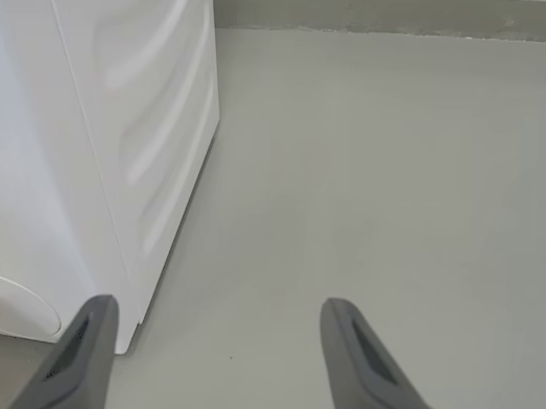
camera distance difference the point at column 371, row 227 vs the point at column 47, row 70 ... 13.1 inches
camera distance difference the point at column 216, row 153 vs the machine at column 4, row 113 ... 17.4 inches
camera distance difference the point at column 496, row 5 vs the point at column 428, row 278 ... 14.7 inches
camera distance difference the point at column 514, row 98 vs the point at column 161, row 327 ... 12.5 inches
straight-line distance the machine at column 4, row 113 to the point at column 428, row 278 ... 17.3 inches
